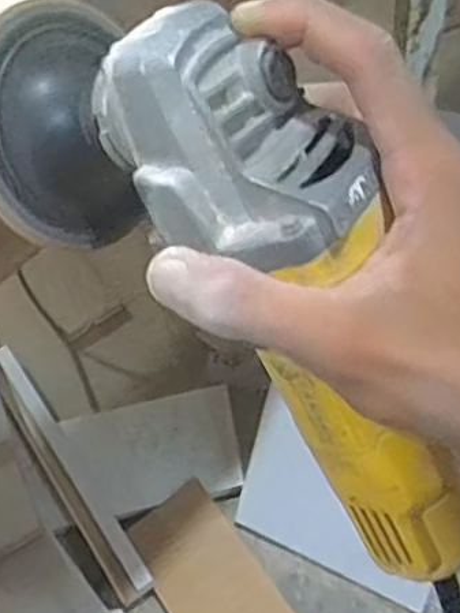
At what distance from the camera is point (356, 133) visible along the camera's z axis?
23.8cm

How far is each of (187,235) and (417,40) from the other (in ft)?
2.174

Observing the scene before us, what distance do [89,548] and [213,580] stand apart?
16.2 cm

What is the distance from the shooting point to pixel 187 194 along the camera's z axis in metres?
0.225

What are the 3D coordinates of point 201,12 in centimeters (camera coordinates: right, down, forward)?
(-0.9, -9.0, 23.0)

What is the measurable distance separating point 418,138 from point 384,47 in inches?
1.13

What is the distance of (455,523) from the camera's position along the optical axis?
319mm

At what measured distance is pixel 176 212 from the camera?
23.0 centimetres

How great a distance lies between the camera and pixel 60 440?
1058 millimetres

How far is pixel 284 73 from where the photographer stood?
0.234m

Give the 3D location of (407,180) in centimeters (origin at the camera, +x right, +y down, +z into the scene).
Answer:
(5.4, -3.8, 22.8)

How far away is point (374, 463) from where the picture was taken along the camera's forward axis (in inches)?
11.45

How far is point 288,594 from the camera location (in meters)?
0.921

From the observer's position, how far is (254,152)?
237 millimetres

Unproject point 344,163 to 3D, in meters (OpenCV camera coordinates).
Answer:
(0.035, -0.044, 0.231)

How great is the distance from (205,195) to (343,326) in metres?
0.057

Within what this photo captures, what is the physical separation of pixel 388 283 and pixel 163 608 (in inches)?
31.99
